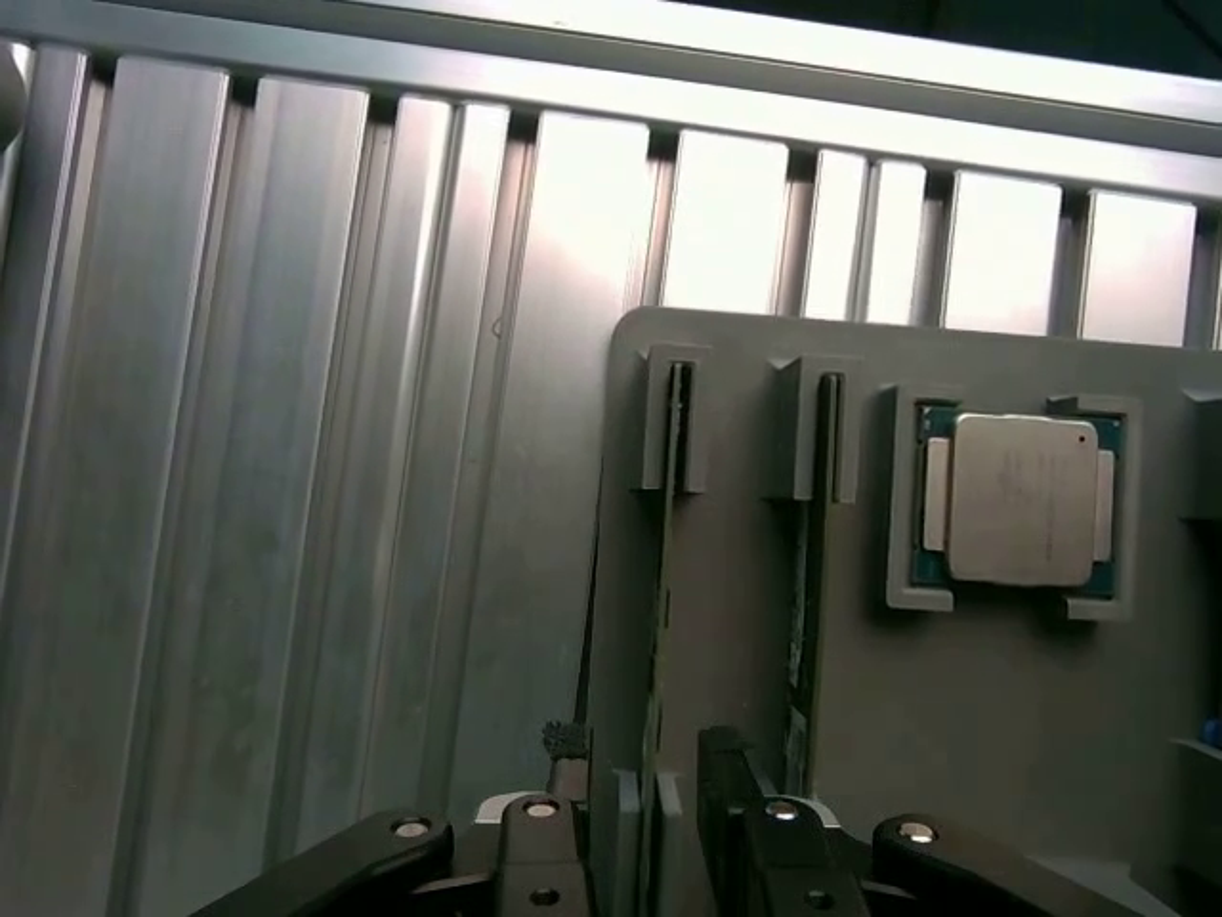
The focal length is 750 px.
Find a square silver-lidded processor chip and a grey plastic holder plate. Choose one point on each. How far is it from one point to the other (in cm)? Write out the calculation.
Square silver-lidded processor chip: pixel (1024, 472), depth ≈ 18.9 cm
Grey plastic holder plate: pixel (1012, 717), depth ≈ 20.0 cm
Offset in the image plane ≈ 6.6 cm
Depth offset = 20.0 - 18.9 = 1.1 cm
Straight-line distance = √(offset in the image plane² + depth offset²) = √(6.6² + 1.1²) = 6.7 cm
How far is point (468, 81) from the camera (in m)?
0.211
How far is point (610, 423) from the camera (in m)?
0.205
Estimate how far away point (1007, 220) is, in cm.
21.3
